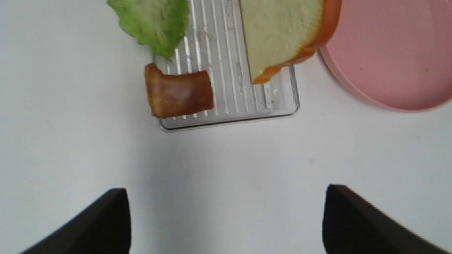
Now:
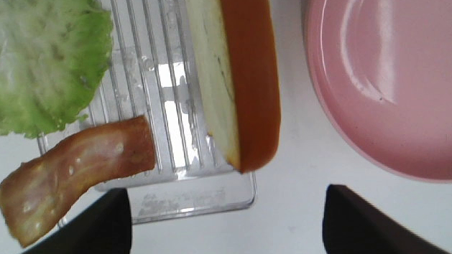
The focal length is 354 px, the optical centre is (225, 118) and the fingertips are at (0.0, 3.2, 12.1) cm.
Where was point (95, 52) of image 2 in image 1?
[179, 24]
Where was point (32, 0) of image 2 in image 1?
out of view
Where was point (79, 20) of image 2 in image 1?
[174, 0]
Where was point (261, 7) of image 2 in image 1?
out of view
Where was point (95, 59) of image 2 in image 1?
[178, 28]
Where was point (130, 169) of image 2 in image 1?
[195, 109]
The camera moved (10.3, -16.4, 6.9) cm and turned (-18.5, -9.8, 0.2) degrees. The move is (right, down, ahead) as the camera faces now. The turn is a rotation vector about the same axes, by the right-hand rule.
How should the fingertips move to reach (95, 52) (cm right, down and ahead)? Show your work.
Same point in image 1: (179, 24)
Lens distortion: small
Without the rotation = (179, 24) rotated by (18.5, 9.8, -0.2) degrees = (237, -114)
Parallax in y = -114 - 52 = -166 px
Pixels from centre = -114 - 118 = -232 px
Depth = (focal length * move down - pixels from centre * move ahead) / parallax = (354 * (-16.4) - (-232) * 6.9) / (-166) = (-5805.6 - (-1600.8)) / (-166) = -4204.8 / (-166) = 25.3 cm
Right of the camera = (x - centre x) * depth / focal length = (95 - 225) * 25.3 / 354 = -9.3 cm
Down from the camera = (y - centre y) * depth / focal length = (52 - 118) * 25.3 / 354 = -4.7 cm
From the fingertips = (right, down, depth) - fingertips = (-9.3, -4.7, 25.3) - (0.0, 3.2, 12.1) = (-9.3, -7.9, 13.2) cm
Between the fingers? no
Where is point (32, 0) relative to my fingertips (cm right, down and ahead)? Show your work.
Same point in image 1: out of view, so can't triangulate
Depth ~ 21.4 cm
Right of the camera ~ -11.5 cm
Down from the camera ~ -7.1 cm
From the fingertips = (right, down, depth) - fingertips = (-11.5, -7.1, 21.4) - (0.0, 3.2, 12.1) = (-11.5, -10.3, 9.3) cm
Between the fingers? no
